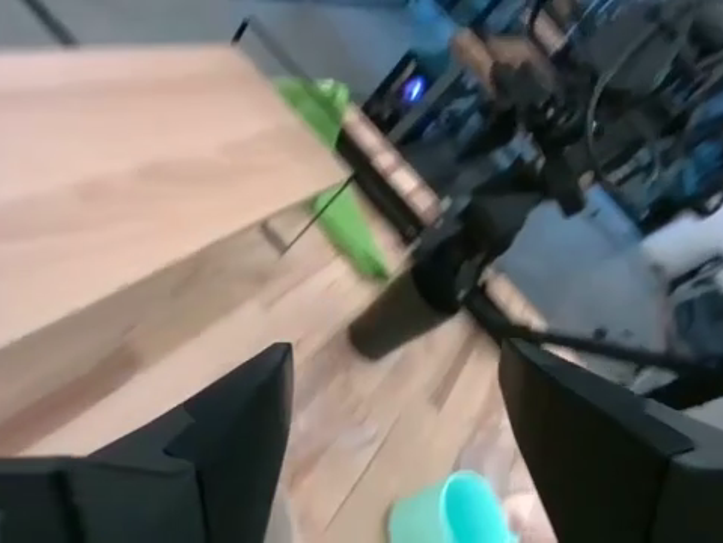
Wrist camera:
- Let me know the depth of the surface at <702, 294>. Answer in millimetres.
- The depth is 4184 mm.
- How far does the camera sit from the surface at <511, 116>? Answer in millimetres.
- 523 mm.
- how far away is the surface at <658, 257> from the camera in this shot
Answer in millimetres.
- That's 5123 mm.
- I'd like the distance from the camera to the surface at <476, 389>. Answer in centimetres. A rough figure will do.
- Looks like 72 cm.
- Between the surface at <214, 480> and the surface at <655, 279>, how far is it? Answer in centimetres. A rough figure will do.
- Somewhere around 573 cm.
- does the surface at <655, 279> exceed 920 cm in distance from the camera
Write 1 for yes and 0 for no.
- 0
